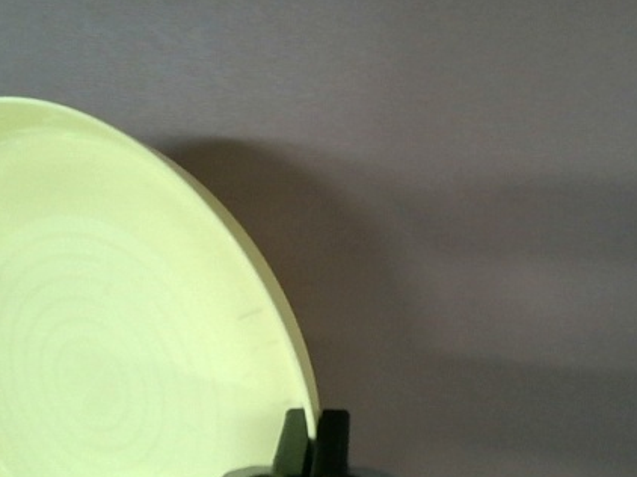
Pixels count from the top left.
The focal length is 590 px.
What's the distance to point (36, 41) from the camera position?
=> roughly 0.242 metres
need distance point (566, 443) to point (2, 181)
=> roughly 0.224 metres
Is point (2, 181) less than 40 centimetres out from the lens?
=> yes
